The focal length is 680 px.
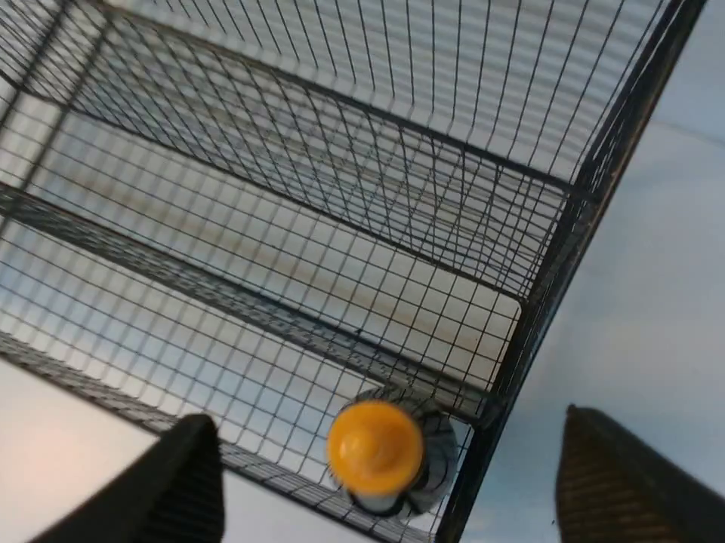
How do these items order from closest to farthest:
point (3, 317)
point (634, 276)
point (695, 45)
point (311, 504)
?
point (311, 504) < point (695, 45) < point (634, 276) < point (3, 317)

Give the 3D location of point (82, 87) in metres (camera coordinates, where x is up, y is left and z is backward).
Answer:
(0.133, 0.203, -0.503)

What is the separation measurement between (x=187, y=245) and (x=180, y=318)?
1.97 inches

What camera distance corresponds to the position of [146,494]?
0.09 m

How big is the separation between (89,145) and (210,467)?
443 millimetres

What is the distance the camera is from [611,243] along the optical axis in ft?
1.43

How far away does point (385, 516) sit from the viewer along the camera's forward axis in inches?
11.86

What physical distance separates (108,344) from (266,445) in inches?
5.08

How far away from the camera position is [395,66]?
471 millimetres

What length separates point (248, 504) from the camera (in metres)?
0.42

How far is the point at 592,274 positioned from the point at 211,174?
262 mm

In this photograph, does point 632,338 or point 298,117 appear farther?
point 298,117

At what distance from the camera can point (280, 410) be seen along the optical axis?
43.3 cm

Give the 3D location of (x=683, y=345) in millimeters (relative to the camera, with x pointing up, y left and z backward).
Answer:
(-45, -194, -415)

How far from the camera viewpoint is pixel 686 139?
0.44 m

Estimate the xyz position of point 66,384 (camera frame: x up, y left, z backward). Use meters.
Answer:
(-0.058, 0.152, -0.352)

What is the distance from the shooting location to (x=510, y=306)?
43.2cm

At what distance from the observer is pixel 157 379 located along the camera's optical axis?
448mm

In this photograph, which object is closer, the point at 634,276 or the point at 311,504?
the point at 311,504

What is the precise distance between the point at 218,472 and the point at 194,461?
13 millimetres

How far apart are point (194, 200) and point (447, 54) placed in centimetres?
19.7

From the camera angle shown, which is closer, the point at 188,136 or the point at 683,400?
the point at 683,400

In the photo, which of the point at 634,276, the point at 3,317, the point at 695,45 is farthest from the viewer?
the point at 3,317
